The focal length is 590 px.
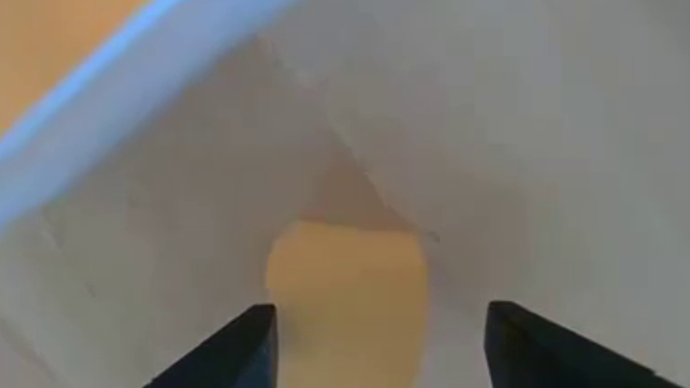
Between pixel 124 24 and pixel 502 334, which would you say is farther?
pixel 124 24

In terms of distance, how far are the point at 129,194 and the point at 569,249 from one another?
10.5 cm

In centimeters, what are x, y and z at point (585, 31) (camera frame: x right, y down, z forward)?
(5.1, -3.4, 13.0)

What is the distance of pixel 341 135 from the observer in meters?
0.136

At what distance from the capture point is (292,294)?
4.81 inches

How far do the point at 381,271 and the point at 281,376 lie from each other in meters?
0.032

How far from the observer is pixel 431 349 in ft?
0.467

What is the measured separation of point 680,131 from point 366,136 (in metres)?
0.069

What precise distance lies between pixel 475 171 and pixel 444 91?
0.019 metres

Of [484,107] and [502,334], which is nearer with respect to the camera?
[502,334]

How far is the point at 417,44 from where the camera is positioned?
13.2 centimetres

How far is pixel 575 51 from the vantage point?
130 millimetres

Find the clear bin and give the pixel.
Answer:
[22,147]

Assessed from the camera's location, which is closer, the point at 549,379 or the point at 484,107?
the point at 549,379

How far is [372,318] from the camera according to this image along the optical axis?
12.2cm

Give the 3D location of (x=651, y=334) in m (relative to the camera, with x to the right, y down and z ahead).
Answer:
(0.073, 0.033, 0.139)

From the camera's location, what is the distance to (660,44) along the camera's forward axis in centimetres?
12.9

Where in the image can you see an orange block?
(346, 312)

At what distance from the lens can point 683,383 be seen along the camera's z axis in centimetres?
14.0
